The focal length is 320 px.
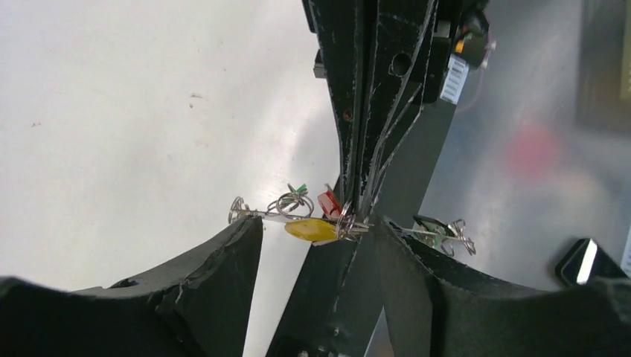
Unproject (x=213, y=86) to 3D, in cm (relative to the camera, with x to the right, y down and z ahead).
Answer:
(-15.3, -13.7, 46.4)

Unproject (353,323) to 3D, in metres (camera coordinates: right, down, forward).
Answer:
(0.046, 0.197, 0.445)

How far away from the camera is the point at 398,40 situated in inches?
5.21

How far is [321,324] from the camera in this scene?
0.44 m

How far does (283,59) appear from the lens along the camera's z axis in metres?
0.48

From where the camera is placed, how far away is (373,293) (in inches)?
17.85

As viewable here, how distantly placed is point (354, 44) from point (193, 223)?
37.3cm

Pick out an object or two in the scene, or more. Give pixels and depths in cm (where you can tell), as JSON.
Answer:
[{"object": "yellow-tagged silver key", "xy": [311, 230]}, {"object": "red-tagged key", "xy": [330, 202], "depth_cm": 18.3}, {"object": "white label", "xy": [455, 78], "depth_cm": 50.9}]

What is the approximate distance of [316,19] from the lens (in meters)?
0.14

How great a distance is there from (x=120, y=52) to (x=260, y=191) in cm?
28.2

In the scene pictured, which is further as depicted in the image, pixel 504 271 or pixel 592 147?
pixel 592 147

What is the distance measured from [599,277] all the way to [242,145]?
1.865 ft

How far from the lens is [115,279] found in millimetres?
422

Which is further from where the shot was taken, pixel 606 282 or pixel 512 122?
pixel 512 122

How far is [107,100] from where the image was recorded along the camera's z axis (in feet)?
1.46

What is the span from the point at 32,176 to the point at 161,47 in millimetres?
246

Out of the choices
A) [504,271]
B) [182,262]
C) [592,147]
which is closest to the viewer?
[182,262]

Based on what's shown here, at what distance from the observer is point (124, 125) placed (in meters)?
0.45
